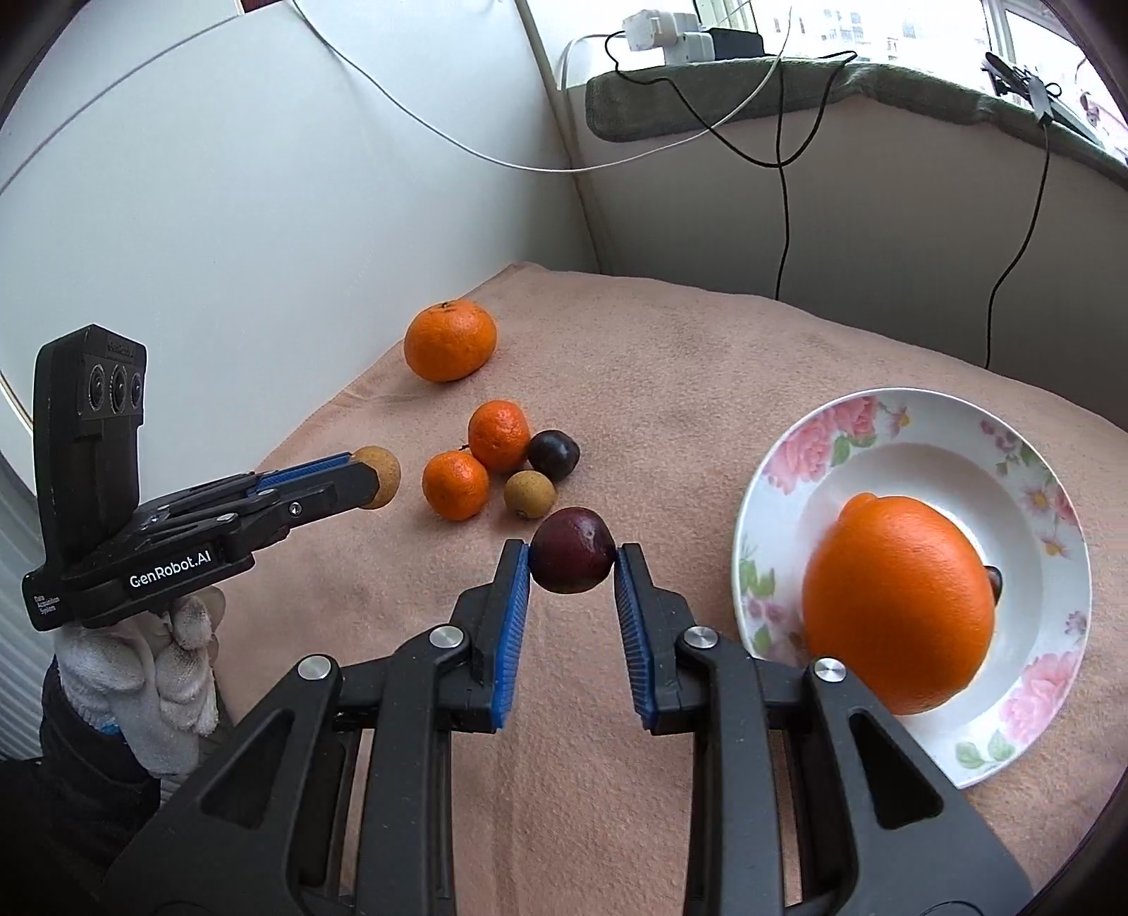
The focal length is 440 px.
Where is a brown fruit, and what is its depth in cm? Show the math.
Pixel: (529, 493)
Edge pixels: (519, 515), (540, 473)
Apparent size = sqrt((540 - 519)**2 + (515 - 473)**2) = 47 px
Physical size ~ 2.3 cm
Depth = focal length * physical size / apparent size = 440 * 2.3 / 47 = 21.5 cm
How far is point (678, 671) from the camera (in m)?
0.072
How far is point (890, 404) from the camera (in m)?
0.165
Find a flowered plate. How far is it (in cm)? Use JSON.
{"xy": [875, 430], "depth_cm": 16.7}
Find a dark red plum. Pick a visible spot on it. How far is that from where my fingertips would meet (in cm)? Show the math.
Where the fingertips would meet: pixel (570, 564), depth ~ 12.9 cm
Dark red plum: pixel (573, 550), depth ~ 11.1 cm
Ahead = object depth - fingertip depth = 11.1 - 12.9 = -1.8 cm
Right of the fingertips ~ 0.1 cm
Down from the fingertips ~ -0.9 cm
Straight-line distance = sqrt(ahead**2 + right**2 + down**2) = sqrt((-1.8)**2 + 0.1**2 + (-0.9)**2) = 2.0 cm
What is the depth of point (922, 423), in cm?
15.7
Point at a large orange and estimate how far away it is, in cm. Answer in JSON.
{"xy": [449, 340], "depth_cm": 30.1}
